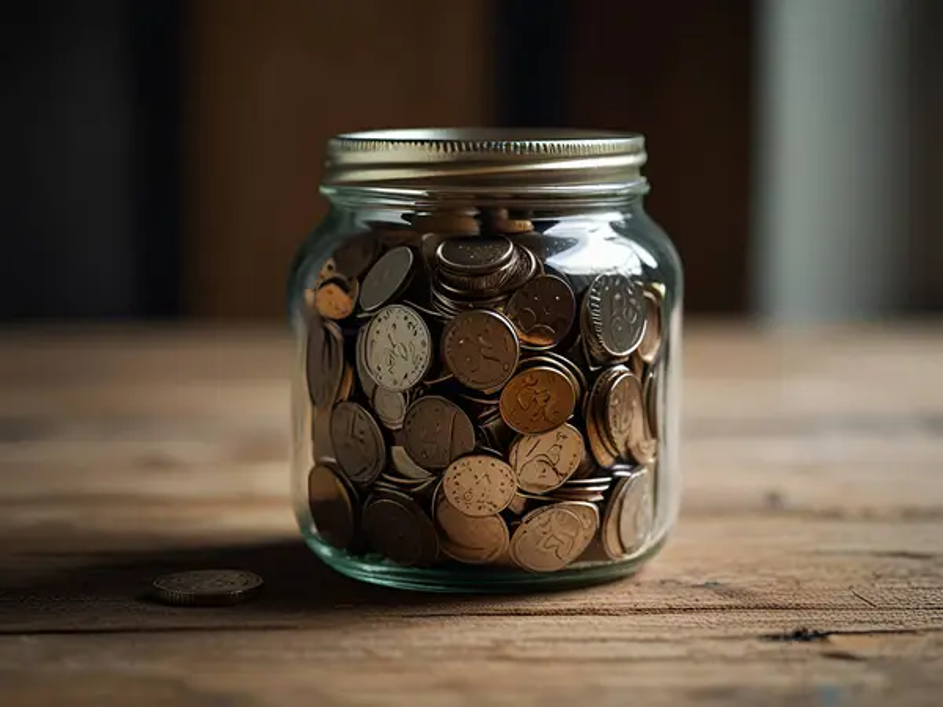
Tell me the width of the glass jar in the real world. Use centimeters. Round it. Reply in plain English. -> About 10 cm.
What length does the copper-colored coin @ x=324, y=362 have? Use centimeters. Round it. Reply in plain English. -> Roughly 2 cm.
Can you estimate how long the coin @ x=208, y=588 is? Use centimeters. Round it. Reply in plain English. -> I'd say 3 cm.
